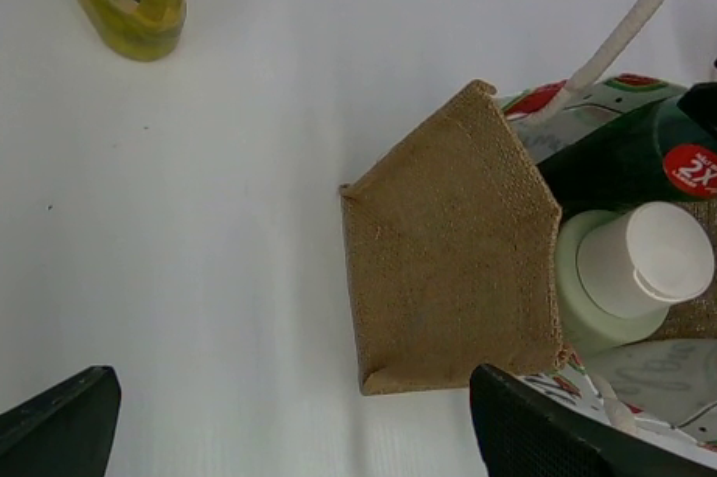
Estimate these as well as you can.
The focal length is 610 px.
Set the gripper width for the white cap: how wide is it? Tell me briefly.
The real-world width of the white cap is close to 0.058 m.
